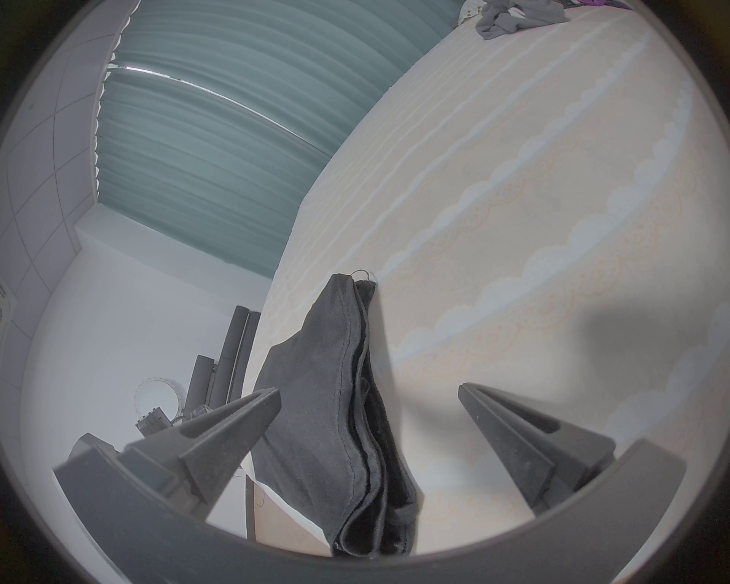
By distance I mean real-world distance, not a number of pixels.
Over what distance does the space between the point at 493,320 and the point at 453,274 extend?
0.129ft

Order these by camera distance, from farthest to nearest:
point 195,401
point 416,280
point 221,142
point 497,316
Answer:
1. point 195,401
2. point 221,142
3. point 416,280
4. point 497,316

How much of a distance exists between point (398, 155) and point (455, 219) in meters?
0.190

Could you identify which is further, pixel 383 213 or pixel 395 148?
pixel 395 148

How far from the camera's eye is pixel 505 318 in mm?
81

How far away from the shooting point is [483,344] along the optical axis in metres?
0.086

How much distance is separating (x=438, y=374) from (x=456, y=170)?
0.160 m

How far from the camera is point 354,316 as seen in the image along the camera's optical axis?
0.506ft

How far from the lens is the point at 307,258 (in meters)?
0.420

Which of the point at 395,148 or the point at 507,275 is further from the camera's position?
the point at 395,148

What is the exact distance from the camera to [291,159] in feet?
4.205

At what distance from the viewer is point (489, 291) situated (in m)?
0.093

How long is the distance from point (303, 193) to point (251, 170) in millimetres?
481

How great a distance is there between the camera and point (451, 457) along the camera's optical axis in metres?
0.072

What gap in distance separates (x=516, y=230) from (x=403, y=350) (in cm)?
9.8

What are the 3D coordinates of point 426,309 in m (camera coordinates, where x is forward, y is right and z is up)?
(0.123, 0.040, -0.011)

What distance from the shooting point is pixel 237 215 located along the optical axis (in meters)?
1.606

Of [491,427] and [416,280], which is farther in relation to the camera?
[416,280]

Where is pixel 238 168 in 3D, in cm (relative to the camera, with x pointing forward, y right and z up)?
(126.9, -102.1, 100.4)

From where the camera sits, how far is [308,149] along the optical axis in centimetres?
124.0

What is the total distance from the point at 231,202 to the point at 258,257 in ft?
2.330

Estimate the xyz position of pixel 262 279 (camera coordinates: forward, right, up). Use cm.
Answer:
(225.9, -124.9, 15.7)

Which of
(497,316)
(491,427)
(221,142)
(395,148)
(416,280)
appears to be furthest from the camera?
(221,142)
